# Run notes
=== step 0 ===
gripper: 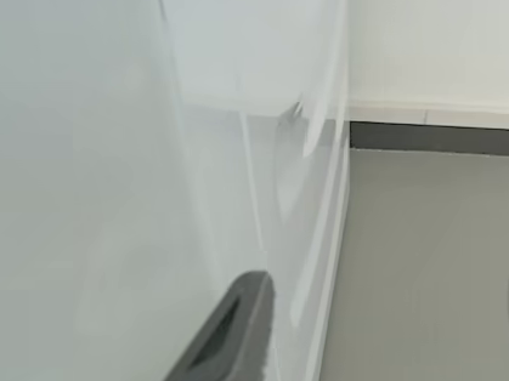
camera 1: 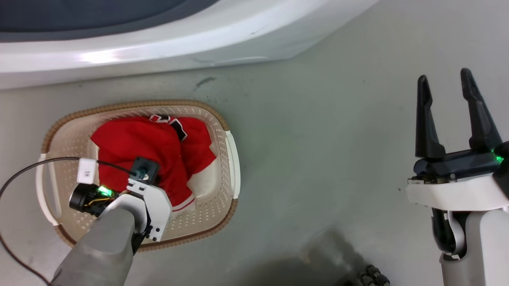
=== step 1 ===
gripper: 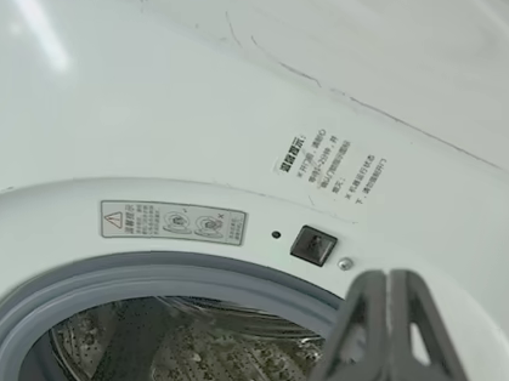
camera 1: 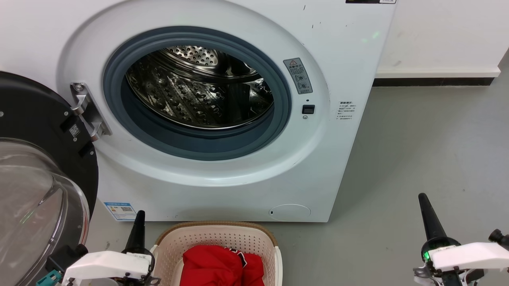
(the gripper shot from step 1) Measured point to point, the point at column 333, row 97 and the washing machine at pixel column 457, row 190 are 7.8 cm apart.
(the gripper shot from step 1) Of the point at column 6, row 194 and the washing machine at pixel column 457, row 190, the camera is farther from the point at column 6, row 194.
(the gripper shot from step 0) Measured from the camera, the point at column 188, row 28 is 18.9 cm away.
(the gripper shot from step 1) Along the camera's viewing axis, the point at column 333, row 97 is 28.2 cm out.
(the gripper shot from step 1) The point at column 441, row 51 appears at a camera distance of 40.5 cm.
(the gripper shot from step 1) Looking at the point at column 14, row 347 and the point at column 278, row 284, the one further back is the point at column 14, row 347.
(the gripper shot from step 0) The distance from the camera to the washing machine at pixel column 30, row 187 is 21.2 cm.
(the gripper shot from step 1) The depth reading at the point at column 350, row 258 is 35.1 cm.
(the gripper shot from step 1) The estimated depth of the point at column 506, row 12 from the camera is 65.2 cm.
